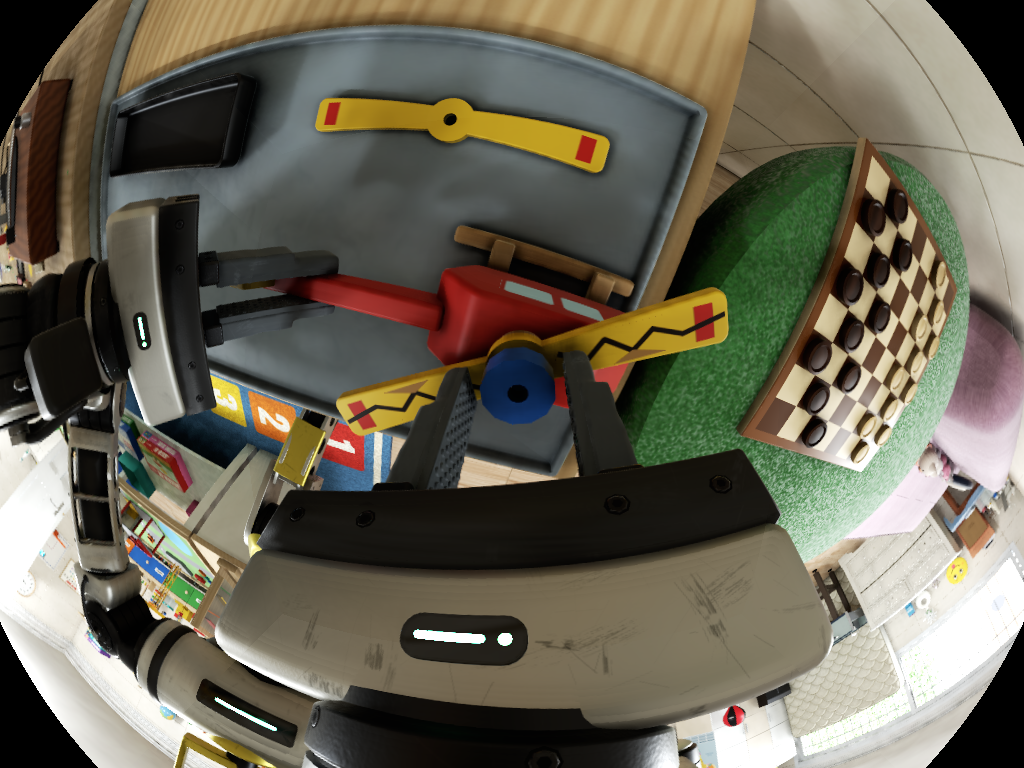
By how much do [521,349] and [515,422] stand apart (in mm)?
32

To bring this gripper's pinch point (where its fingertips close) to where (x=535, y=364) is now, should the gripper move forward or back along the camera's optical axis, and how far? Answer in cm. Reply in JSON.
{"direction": "back", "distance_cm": 1.9}

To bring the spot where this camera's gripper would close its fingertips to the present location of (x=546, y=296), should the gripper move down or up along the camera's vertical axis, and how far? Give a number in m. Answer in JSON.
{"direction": "up", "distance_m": 0.046}

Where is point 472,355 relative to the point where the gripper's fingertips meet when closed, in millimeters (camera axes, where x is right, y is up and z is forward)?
(-23, 12, 24)

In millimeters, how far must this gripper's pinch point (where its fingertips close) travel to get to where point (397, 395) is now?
63

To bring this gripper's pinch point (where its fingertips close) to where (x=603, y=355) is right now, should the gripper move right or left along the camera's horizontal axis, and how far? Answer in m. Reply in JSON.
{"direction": "right", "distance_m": 0.039}

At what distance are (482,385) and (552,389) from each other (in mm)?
29

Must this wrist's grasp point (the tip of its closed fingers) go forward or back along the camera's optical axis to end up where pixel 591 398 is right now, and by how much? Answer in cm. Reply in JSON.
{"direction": "back", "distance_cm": 4.4}

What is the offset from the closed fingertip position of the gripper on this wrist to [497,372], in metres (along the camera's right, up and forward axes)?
(-0.009, 0.002, -0.017)

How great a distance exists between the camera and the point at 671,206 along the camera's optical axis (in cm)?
19.2

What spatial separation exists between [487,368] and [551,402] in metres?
0.030

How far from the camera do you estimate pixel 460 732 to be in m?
0.023

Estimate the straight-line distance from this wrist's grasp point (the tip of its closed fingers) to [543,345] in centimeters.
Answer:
1.9

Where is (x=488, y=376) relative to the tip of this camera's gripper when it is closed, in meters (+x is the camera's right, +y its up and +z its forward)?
(-0.012, 0.001, -0.016)

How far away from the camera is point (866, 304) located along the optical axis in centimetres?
18.1

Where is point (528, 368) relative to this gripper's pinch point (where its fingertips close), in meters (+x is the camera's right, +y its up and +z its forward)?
(0.004, 0.004, -0.018)

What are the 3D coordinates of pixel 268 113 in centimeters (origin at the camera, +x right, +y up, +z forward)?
(-19.8, 21.9, 16.2)

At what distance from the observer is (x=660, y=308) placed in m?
0.139

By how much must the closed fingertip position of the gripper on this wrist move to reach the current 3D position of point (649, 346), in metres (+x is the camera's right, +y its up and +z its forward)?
(0.061, 0.015, -0.005)

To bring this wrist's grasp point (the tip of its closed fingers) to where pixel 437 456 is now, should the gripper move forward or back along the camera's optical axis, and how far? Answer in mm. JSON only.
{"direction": "back", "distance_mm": 53}
